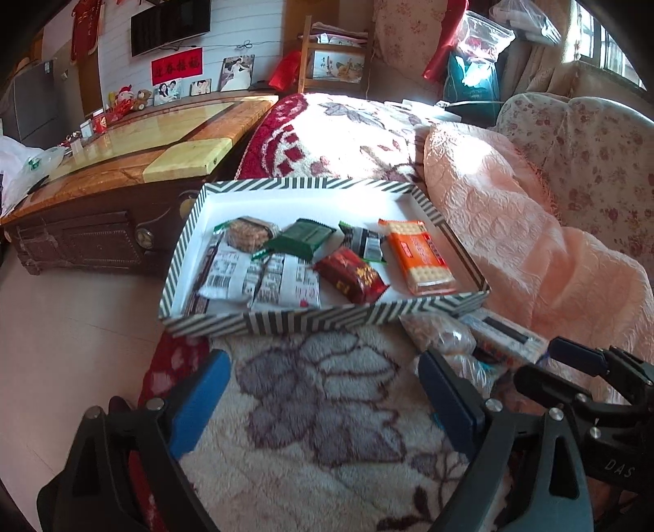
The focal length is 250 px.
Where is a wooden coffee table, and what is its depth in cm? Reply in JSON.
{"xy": [135, 164], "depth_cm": 41.1}
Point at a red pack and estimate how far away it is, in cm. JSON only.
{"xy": [352, 276], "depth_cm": 22.4}
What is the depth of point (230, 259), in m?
0.240
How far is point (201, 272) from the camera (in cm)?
24.2
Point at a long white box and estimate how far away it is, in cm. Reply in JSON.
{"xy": [503, 336], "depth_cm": 19.9}
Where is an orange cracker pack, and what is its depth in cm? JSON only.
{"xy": [421, 256], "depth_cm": 26.9}
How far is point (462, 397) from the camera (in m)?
0.070
